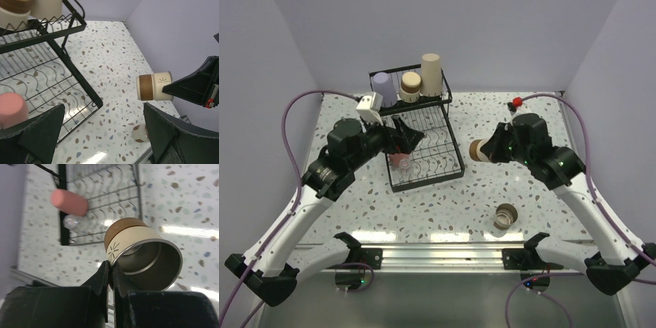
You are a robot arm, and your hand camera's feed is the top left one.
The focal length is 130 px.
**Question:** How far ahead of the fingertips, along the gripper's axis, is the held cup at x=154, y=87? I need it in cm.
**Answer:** 12.2 cm

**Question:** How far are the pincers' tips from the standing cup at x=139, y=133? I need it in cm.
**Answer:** 42.4 cm

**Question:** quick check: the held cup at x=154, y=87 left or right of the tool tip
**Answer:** right

